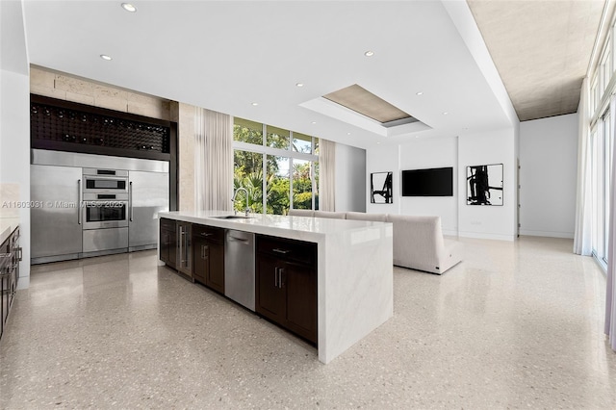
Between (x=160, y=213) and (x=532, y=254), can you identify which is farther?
(x=532, y=254)

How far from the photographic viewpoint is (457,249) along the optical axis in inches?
168

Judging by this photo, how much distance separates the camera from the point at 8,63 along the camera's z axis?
2.98 m

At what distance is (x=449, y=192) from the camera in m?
7.83

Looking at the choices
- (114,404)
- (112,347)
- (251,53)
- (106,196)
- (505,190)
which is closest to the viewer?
(114,404)

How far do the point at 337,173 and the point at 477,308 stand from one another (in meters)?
7.09

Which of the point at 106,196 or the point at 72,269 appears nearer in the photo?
the point at 72,269

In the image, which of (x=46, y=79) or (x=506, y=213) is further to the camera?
(x=506, y=213)

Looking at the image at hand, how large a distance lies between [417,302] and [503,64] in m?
4.12

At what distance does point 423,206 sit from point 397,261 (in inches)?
193

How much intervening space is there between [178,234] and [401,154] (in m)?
7.22

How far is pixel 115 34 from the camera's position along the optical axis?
2.83 m

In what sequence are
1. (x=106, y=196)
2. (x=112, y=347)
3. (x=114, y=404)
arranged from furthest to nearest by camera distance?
(x=106, y=196) → (x=112, y=347) → (x=114, y=404)

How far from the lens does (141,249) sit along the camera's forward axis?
5.35 metres

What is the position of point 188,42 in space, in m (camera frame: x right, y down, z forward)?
(-1.30, -1.76, 3.02)

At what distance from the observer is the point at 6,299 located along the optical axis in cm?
219

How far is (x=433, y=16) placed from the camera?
2.62 meters

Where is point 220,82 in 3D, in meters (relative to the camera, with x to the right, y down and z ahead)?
(-1.27, -1.79, 4.07)

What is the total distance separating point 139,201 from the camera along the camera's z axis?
5.22 m

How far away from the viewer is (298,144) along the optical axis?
8.39 metres

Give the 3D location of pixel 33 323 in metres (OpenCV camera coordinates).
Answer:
(-2.27, 0.98, 2.31)

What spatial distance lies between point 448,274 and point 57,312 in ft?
14.3

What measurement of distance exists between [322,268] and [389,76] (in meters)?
3.28
